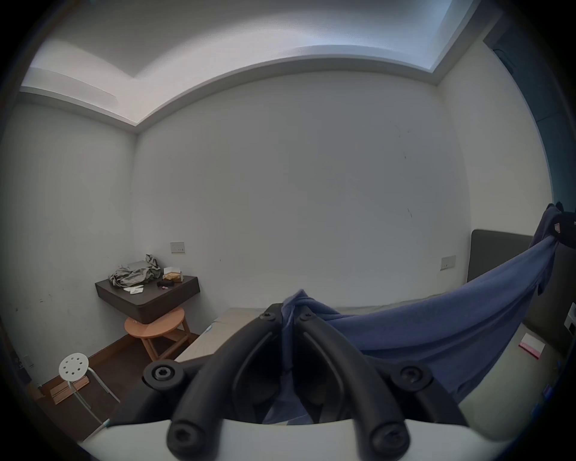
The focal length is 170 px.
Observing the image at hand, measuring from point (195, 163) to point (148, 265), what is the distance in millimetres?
962

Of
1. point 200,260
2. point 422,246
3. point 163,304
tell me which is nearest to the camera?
point 163,304

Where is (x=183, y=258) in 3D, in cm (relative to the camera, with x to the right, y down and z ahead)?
(-88.5, 23.1, 125.5)

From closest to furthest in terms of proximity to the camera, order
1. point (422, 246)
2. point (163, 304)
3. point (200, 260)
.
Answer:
point (163, 304) → point (422, 246) → point (200, 260)

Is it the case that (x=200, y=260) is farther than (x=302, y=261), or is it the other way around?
(x=200, y=260)

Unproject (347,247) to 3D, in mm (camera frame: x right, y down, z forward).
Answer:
(381, 104, 1046)

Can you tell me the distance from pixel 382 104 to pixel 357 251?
3.654 feet

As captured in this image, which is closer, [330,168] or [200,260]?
[330,168]

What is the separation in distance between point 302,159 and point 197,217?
0.890 meters

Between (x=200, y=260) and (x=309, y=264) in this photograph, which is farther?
(x=200, y=260)

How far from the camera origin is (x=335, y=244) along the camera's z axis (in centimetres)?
105.7

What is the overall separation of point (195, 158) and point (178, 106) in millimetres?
680

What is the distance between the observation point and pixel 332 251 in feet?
3.489

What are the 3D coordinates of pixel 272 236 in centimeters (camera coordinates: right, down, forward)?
(-10.2, 3.6, 111.9)

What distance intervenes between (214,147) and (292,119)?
0.628 meters

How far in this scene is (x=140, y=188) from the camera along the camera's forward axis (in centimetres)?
128.8

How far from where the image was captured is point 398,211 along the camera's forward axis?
0.972 metres

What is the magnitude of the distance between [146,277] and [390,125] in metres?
2.175

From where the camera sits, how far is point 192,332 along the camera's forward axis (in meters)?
1.328

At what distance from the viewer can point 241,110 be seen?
3.559 ft

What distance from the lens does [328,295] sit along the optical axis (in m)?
1.089

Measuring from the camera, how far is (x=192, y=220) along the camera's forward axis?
121.0 cm

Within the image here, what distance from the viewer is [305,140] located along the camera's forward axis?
1.034m
